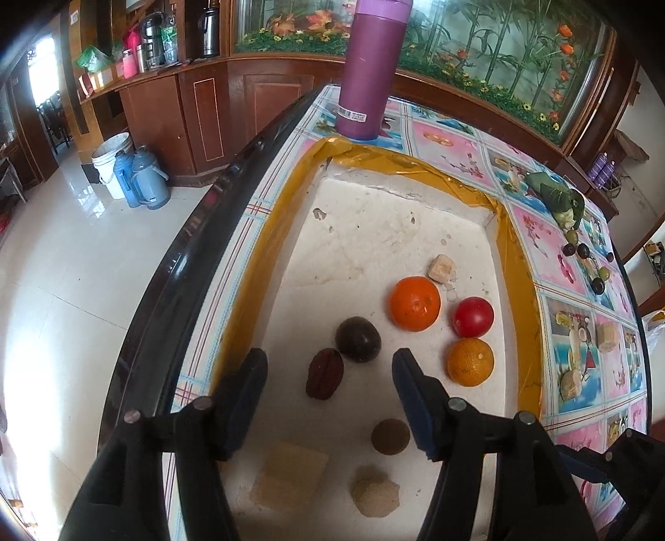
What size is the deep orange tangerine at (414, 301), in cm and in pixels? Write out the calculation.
True size ≈ 3.4 cm
Endpoints: (414, 276), (414, 331)
Apparent size = 331 - 276 = 55 px
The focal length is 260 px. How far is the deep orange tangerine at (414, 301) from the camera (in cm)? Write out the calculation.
Distance = focal length × true size / apparent size = 260 × 3.4 / 55 = 16.1 cm
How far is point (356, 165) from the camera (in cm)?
20.4
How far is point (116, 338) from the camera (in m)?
0.801
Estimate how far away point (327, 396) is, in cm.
13.1
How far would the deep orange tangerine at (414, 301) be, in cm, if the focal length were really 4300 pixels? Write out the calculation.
Distance = focal length × true size / apparent size = 4300 × 3.4 / 55 = 265.8 cm
